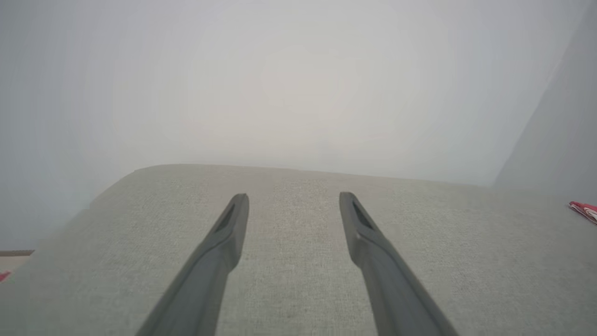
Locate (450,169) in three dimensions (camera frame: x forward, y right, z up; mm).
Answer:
(696, 475, 25)

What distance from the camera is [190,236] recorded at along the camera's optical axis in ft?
0.92

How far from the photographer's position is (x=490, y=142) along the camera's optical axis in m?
0.65

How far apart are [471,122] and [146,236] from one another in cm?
79.0

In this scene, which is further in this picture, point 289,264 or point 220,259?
point 289,264

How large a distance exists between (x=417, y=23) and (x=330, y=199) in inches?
17.62

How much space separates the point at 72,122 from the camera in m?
0.58

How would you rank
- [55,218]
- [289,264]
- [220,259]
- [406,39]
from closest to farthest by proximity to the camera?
1. [220,259]
2. [289,264]
3. [406,39]
4. [55,218]

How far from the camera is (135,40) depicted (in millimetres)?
491

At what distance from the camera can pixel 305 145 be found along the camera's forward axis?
2.092 ft

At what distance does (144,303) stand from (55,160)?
72.3cm

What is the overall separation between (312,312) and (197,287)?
18.5cm

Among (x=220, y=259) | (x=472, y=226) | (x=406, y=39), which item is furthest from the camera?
(x=406, y=39)

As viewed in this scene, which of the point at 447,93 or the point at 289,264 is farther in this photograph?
the point at 447,93

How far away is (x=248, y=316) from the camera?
0.675 ft

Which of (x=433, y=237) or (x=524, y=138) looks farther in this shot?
(x=524, y=138)

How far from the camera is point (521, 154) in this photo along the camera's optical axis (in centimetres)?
68.2

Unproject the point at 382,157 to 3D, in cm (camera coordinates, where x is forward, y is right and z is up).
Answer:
(66.7, 24.8, 5.8)

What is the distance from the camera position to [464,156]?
0.67 m

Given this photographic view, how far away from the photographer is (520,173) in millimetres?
716

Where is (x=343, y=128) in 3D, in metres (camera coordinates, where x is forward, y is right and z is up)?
(0.618, 0.126, 0.134)

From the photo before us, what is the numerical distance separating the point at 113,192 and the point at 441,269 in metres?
0.50

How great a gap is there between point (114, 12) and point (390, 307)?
0.69m
